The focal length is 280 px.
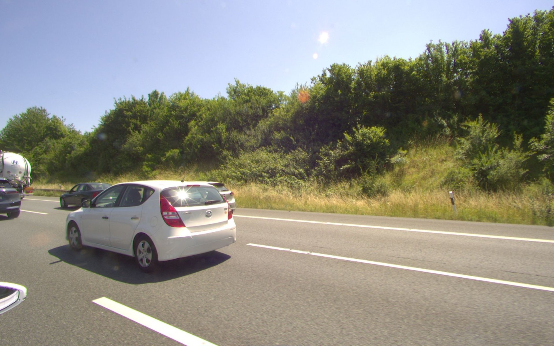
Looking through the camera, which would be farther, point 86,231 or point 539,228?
point 539,228

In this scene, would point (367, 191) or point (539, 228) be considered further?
point (367, 191)

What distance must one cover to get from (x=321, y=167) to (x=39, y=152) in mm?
56572

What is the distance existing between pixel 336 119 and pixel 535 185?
43.8 feet

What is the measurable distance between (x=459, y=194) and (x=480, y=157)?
3.20 m

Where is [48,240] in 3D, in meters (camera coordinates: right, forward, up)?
(-5.73, 7.09, -1.50)

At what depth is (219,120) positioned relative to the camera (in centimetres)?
3046

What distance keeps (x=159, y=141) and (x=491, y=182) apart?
35.7 m

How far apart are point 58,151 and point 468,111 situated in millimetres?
58038

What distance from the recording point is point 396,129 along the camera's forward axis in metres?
21.3

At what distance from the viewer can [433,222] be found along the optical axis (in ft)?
32.7

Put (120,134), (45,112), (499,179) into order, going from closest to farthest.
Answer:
(499,179) < (120,134) < (45,112)

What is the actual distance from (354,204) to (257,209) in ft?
16.1

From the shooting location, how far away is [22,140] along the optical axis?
176 ft

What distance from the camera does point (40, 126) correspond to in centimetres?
5576

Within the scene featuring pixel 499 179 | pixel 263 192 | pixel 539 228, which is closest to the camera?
pixel 539 228

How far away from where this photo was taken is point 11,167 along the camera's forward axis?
22.5 metres

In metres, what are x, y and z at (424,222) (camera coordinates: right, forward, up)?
(5.13, 9.91, -1.48)

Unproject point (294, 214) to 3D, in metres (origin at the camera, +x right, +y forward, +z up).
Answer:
(0.74, 12.29, -1.53)

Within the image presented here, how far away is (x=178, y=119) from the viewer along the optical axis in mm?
34724

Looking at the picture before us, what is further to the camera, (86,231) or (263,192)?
(263,192)

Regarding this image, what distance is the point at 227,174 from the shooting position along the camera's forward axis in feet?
78.9

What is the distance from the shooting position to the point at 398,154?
19.5 m
